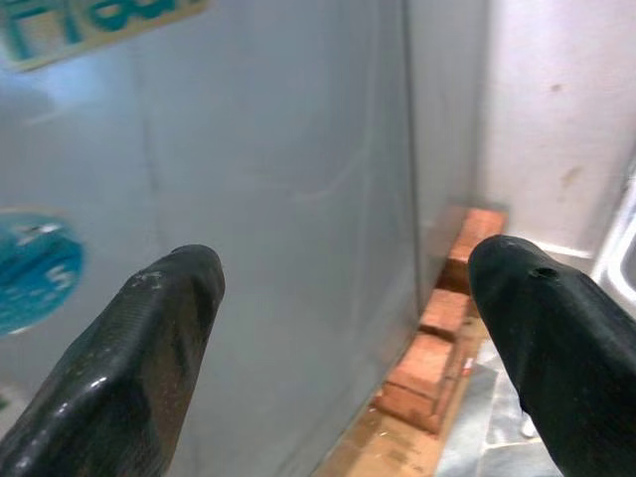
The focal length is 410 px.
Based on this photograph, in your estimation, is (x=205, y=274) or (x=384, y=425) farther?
(x=384, y=425)

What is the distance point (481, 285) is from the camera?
9.5 centimetres

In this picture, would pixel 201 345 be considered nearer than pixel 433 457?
Yes

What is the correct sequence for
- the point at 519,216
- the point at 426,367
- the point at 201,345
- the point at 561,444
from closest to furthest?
the point at 561,444 → the point at 201,345 → the point at 426,367 → the point at 519,216

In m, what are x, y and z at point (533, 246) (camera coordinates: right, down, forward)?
(0.048, 0.002, 0.089)

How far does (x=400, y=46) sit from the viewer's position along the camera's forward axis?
0.46 m

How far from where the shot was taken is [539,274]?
75 mm

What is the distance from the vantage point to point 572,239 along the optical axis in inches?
38.30

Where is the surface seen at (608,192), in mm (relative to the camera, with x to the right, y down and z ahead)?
(629, -101, 866)

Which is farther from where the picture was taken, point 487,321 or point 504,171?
point 504,171

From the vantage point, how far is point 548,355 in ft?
0.23

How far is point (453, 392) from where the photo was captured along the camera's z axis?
854mm

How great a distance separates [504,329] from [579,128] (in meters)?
0.93

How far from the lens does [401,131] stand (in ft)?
1.70

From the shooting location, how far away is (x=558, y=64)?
0.80m

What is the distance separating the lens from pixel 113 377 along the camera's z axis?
5.6 centimetres

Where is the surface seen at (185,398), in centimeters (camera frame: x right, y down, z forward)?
(-2.7, 3.2, 8.1)

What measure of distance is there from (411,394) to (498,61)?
698mm

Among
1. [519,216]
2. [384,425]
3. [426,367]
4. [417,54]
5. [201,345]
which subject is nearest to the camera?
[201,345]

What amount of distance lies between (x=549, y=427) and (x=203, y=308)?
0.07 meters

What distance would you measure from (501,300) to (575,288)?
0.73 inches

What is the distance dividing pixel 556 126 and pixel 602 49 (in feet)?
0.51

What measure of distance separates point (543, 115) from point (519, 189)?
18.4 centimetres
